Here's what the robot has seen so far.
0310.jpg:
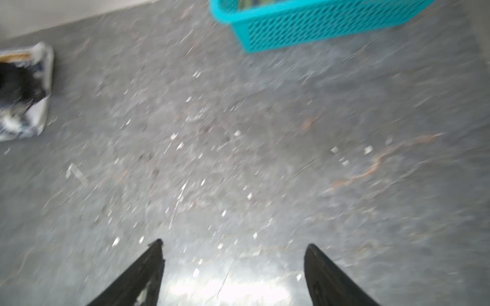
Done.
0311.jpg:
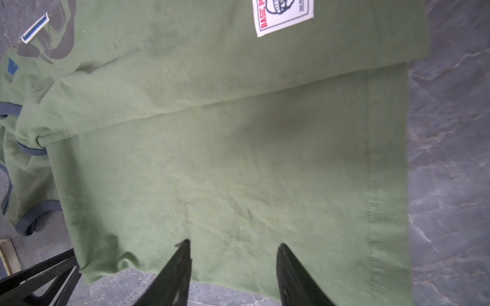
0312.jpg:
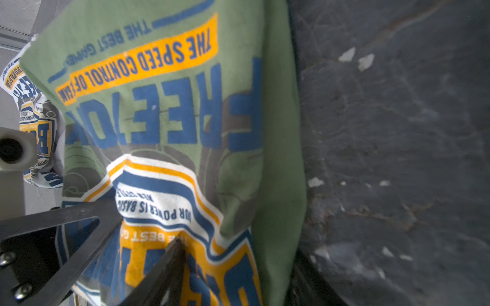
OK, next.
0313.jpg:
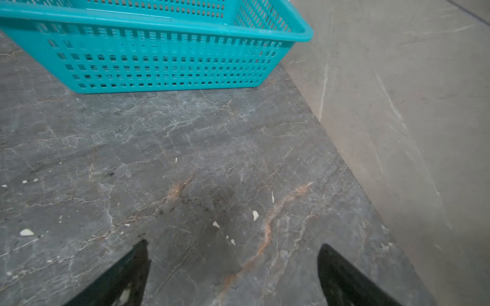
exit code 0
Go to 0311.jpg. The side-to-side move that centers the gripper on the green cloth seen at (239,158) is 5 millimetres to the right.
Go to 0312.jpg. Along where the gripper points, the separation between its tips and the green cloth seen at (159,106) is 20 millimetres.
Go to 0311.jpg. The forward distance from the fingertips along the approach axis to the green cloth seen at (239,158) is 78 millimetres.
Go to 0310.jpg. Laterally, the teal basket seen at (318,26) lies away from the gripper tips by 135 millimetres to the right.
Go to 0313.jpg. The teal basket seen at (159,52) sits 203 millimetres from the gripper's fingertips.
